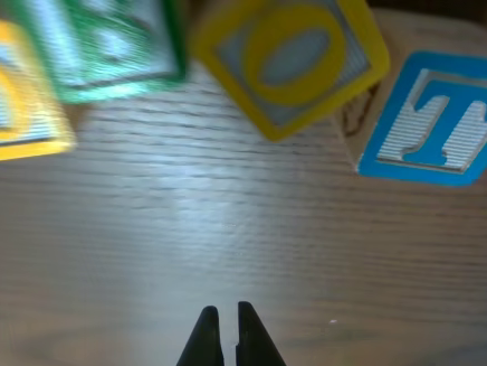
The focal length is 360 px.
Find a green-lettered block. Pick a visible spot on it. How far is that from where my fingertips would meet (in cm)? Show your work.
Where the fingertips would meet: pixel (217, 333), depth: about 9.5 cm
Green-lettered block: pixel (111, 48), depth: about 6.9 cm
Forward = object depth - fingertip depth = 6.9 - 9.5 = -2.6 cm
Right of the fingertips: about -2.0 cm
Down from the fingertips: about -6.4 cm
Straight-line distance = sqrt(forward^2 + right^2 + down^2) = sqrt((-2.6)^2 + (-2.0)^2 + (-6.4)^2) = 7.2 cm
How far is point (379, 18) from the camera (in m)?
0.087
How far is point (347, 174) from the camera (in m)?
0.125
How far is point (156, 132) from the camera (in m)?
0.115
